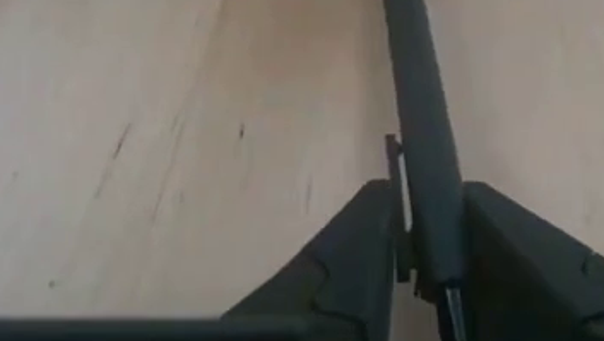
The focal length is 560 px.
Depth comparison of the point at 60,7 and the point at 129,276: the farther is the point at 60,7.
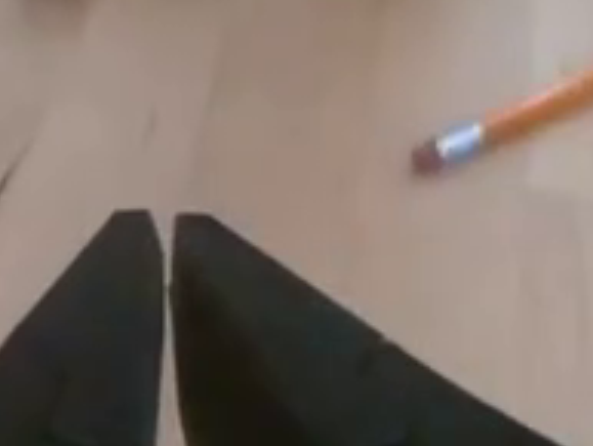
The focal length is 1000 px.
Depth comparison of the point at 235,38 and the point at 582,290: the farther is the point at 235,38.
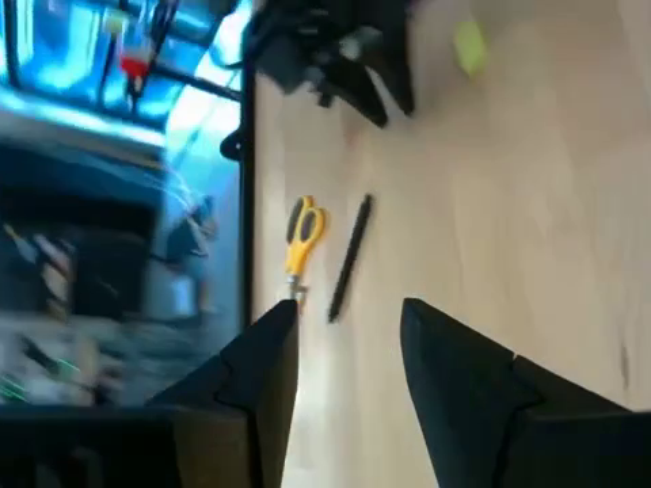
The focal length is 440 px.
Depth comparison of the small yellow block at 471,44 and the point at 577,106: the farther is the small yellow block at 471,44.
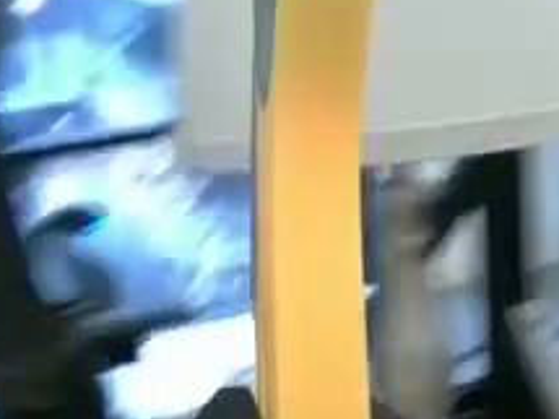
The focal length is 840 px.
Depth comparison of the scissors at 315,139 and the point at 523,339: the farther is the point at 523,339.
